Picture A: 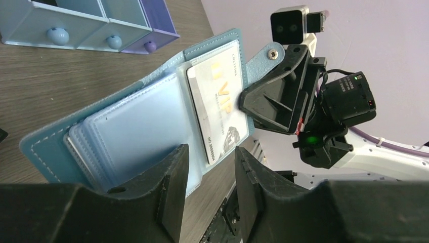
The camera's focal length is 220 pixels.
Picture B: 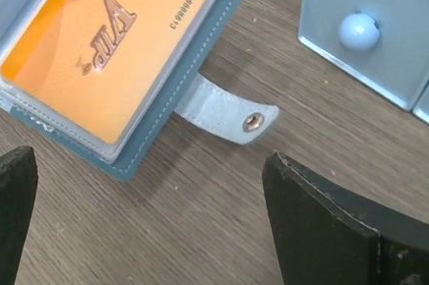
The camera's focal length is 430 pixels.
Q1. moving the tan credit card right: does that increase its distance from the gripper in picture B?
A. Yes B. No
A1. B.

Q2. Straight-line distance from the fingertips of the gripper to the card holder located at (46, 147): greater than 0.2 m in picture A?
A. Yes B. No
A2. B.

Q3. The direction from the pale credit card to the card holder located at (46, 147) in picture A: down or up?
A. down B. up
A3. A.

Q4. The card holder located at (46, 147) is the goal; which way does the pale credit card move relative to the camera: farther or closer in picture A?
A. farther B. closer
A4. B.

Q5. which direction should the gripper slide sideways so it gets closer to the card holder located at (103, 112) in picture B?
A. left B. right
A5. A.

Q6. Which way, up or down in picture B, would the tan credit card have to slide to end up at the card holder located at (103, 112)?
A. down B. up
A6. A.

